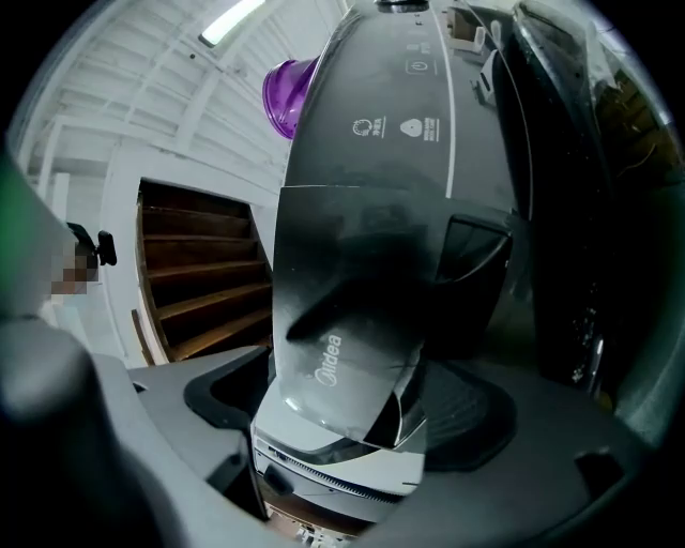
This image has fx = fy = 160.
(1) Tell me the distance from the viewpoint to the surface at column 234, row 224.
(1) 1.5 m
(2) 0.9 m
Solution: 1
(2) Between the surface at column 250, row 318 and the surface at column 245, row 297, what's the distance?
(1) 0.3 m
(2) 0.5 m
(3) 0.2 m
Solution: 3
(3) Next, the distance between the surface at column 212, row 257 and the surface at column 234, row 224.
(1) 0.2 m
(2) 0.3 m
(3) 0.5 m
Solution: 3
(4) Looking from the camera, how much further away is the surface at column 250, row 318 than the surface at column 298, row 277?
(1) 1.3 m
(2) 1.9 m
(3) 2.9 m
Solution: 1
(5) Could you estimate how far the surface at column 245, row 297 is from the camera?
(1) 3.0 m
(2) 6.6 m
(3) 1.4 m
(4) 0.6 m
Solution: 3
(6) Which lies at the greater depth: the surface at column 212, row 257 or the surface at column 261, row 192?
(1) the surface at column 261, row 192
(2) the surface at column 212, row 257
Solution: 1
